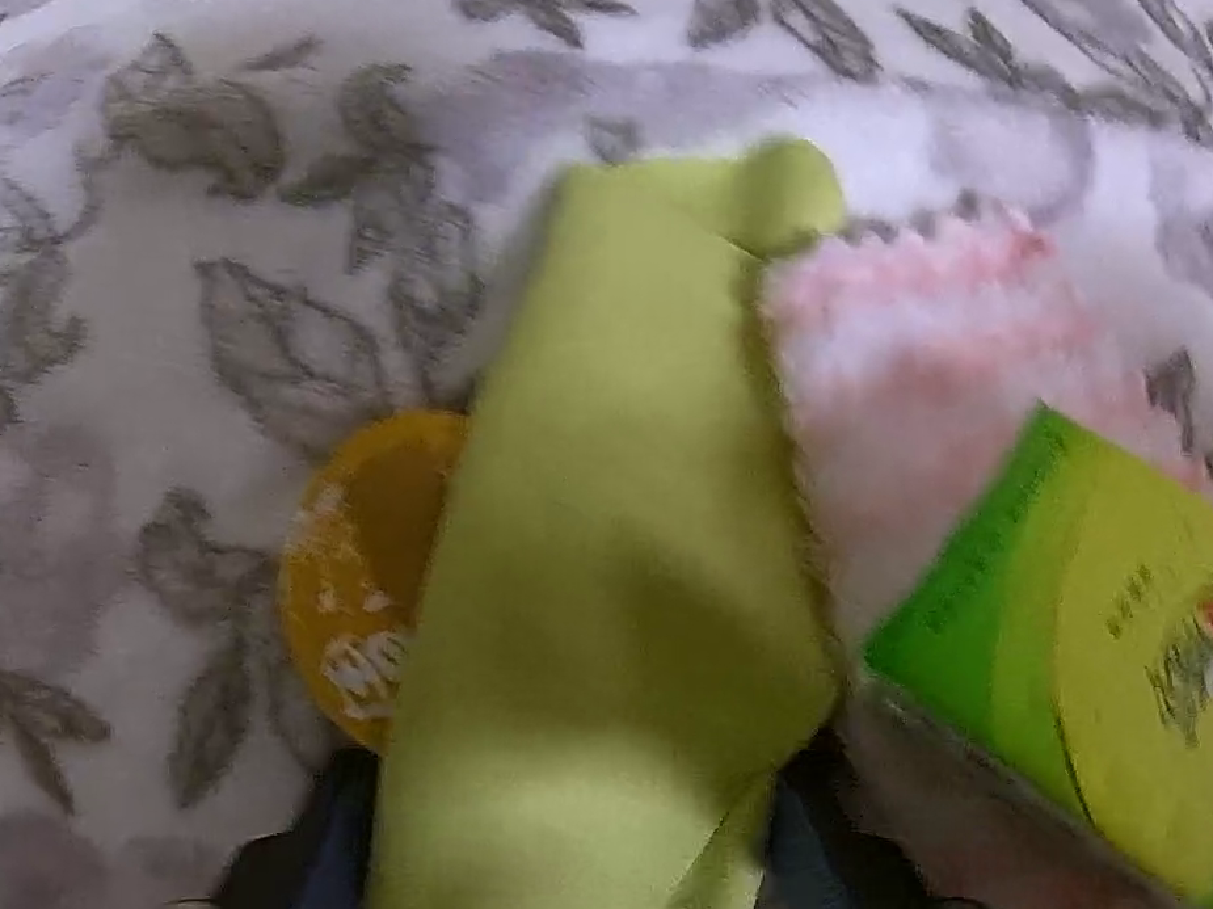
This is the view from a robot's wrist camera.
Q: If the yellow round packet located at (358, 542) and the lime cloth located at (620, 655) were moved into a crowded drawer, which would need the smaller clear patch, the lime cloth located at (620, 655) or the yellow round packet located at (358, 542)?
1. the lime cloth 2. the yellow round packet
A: 2.
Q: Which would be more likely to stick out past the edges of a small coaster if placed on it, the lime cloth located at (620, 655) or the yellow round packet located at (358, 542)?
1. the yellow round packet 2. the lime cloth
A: 2.
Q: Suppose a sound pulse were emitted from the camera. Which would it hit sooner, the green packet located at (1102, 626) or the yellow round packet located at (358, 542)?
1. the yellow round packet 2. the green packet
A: 2.
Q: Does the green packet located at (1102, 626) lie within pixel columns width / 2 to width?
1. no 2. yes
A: 2.
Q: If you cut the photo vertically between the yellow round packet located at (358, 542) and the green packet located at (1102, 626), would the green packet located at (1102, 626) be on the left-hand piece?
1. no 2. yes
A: 1.
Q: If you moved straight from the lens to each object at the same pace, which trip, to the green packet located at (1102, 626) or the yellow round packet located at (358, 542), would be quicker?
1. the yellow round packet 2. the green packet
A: 2.
